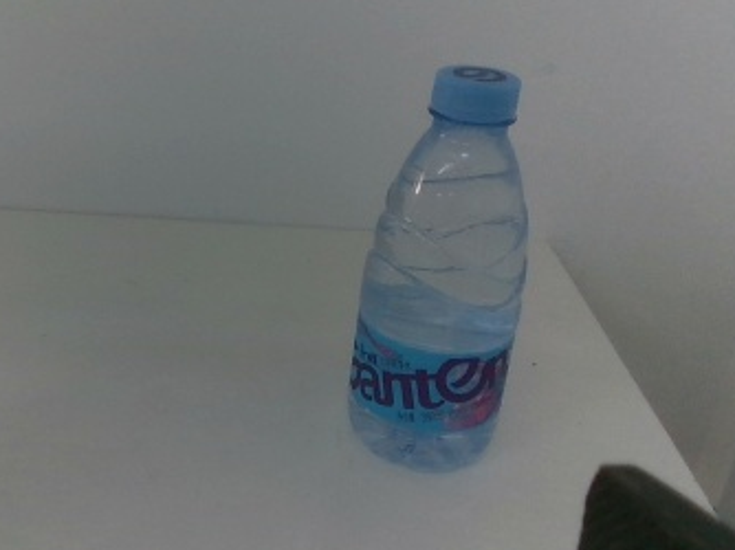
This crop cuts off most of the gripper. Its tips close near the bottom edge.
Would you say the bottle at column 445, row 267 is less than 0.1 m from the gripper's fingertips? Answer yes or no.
no
